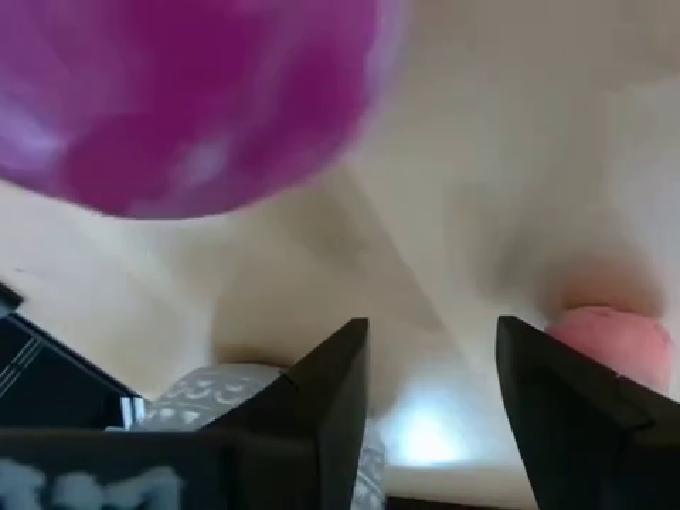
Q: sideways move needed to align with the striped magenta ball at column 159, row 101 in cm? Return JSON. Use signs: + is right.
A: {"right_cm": -3.0}
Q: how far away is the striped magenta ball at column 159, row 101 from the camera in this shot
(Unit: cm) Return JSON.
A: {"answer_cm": 3.9}
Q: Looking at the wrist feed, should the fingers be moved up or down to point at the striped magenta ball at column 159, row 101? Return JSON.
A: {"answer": "up"}
